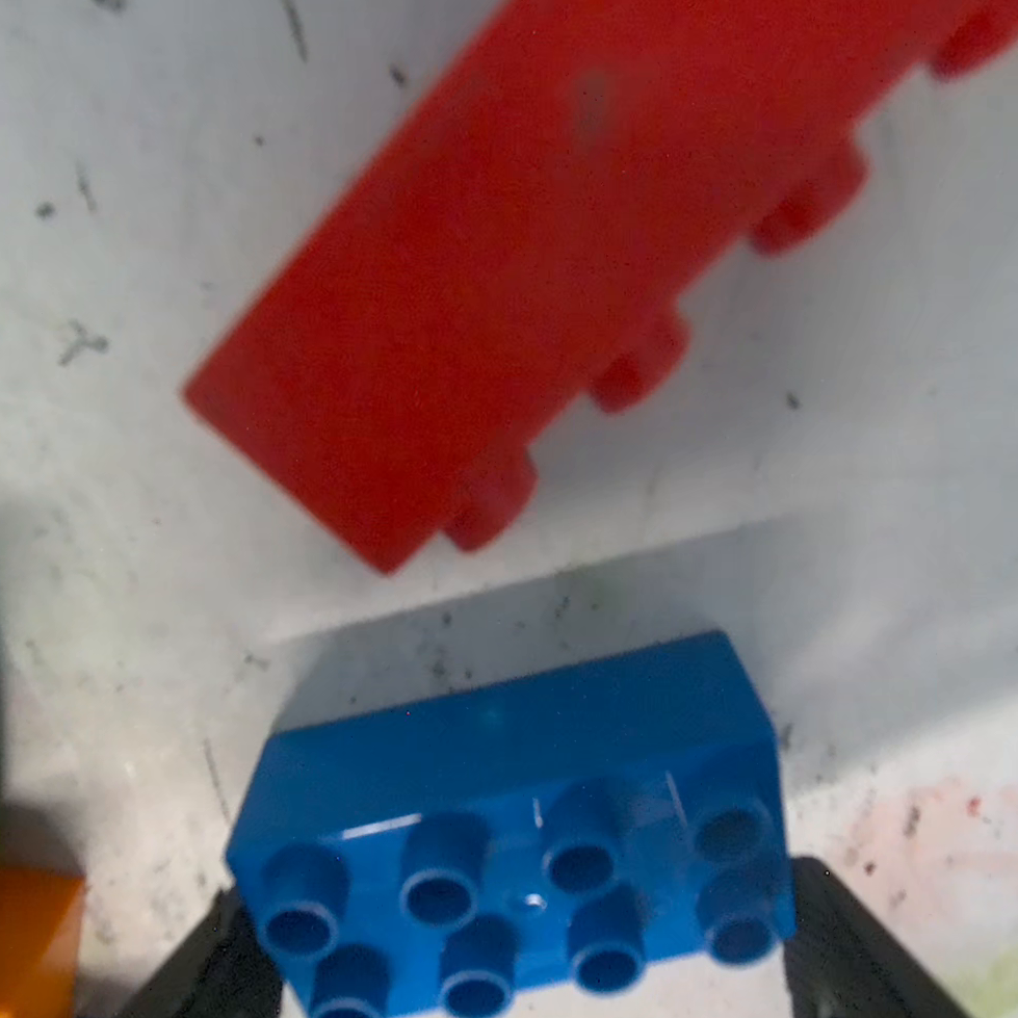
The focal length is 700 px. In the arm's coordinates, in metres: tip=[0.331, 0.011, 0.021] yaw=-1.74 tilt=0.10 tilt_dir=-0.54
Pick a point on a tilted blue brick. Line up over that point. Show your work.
Tilted blue brick: at (512, 820)
Going straight down, the gripper lands at: (518, 891)
Error right in the picture ~ -0.001 m
Error up in the picture ~ 0.019 m
Picture right, in the arm's axes = (cos(yaw), sin(yaw)) = (cos(-1.74), sin(-1.74)) = (-0.168, -0.986)
Picture up, in the arm's axes = (-sin(yaw), cos(yaw)) = (0.986, -0.168)
Move = error right * picture right + error up * picture up = -0.001 * (-0.168, -0.986) + 0.019 * (0.986, -0.168) = (0.019, -0.002) m
Target = tip + move = (0.331, 0.011) + (0.019, -0.002) = (0.350, 0.009) m
Distance to move = sqrt(0.019**2 + (-0.002)**2) = 0.019 m
Lined up before the move (within 0.02 m)? 0.019 < 0.02, so yes
